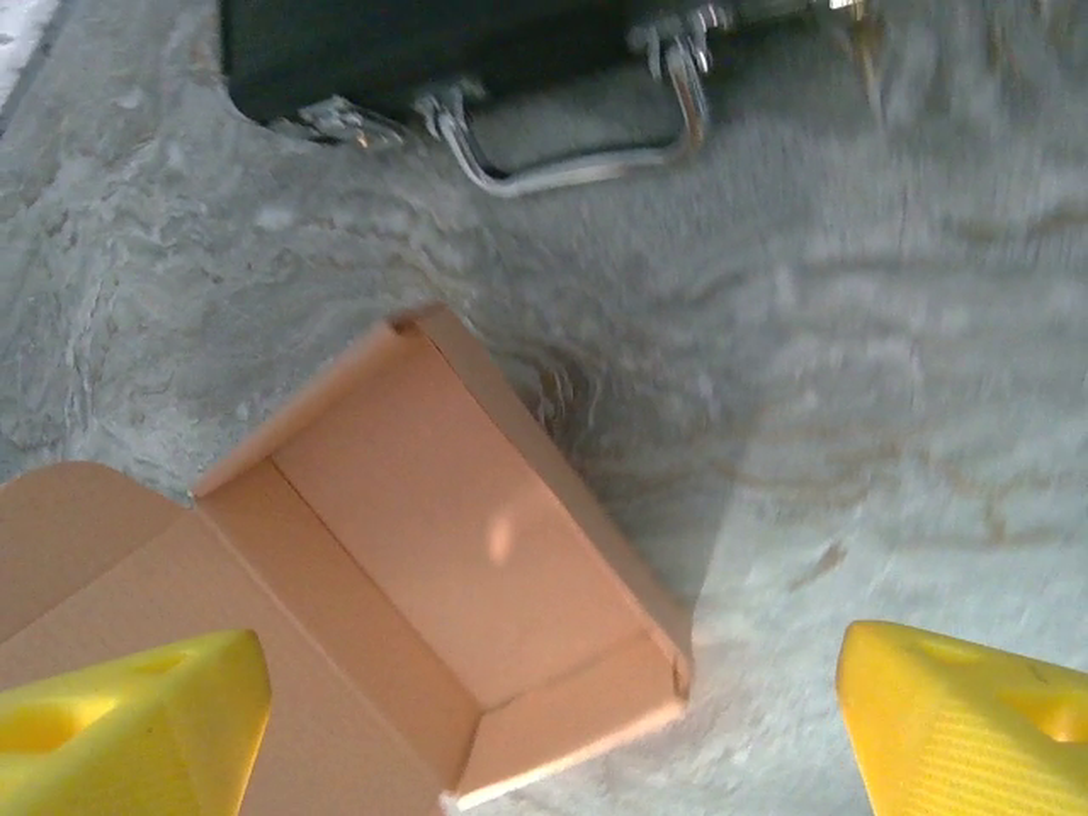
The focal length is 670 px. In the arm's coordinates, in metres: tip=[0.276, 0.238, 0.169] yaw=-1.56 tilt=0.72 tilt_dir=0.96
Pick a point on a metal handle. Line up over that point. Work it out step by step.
Metal handle: at (685, 58)
Where the gripper would land: (822, 494)
Gap right in the image ≈ -0.031 m
Gap up in the image ≈ 0.137 m
Image right, in the arm's axes = (cos(yaw), sin(yaw)) = (cos(-1.56), sin(-1.56)) = (0.011, -1.000)
Image up, in the arm's axes = (-sin(yaw), cos(yaw)) = (1.000, 0.011)
Move = gap right · image right + gap up · image up = -0.031 · (0.011, -1.000) + 0.137 · (1.000, 0.011) = (0.137, 0.033) m
Target = tip + move = (0.276, 0.238) + (0.137, 0.033) = (0.413, 0.271) m
Distance to move = √(0.137² + 0.033²) = 0.141 m
Lined up already (within 0.02 m)? 0.141 ≥ 0.02, so no
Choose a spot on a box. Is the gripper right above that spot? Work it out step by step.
Box: at (466, 629)
Where the gripper would land: (822, 494)
Gap right in the image ≈ -0.126 m
Gap up in the image ≈ -0.060 m
Image right, in the arm's axes = (cos(yaw), sin(yaw)) = (cos(-1.56), sin(-1.56)) = (0.011, -1.000)
Image up, in the arm's axes = (-sin(yaw), cos(yaw)) = (1.000, 0.011)
Move = gap right · image right + gap up · image up = -0.126 · (0.011, -1.000) + (-0.060) · (1.000, 0.011) = (-0.061, 0.125) m
Target = tip + move = (0.276, 0.238) + (-0.061, 0.125) = (0.215, 0.363) m
Distance to move = √((-0.061)² + 0.125²) = 0.139 m
Lined up (within 0.02 m)? 0.139 ≥ 0.02, so no
